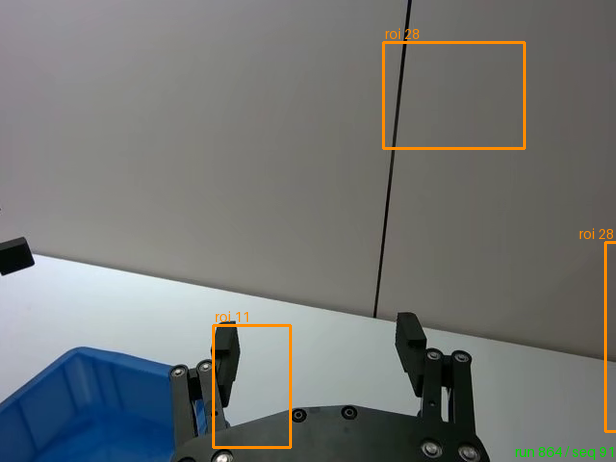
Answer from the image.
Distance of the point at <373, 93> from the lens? 46.1 centimetres.
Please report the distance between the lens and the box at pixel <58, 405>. 37.2 centimetres.
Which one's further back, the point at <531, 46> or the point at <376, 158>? The point at <376, 158>.
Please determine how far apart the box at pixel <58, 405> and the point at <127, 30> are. 48.0 centimetres.
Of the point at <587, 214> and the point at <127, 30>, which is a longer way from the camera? The point at <127, 30>.
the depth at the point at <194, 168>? 58.0 centimetres.
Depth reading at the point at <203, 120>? 54.6 centimetres.
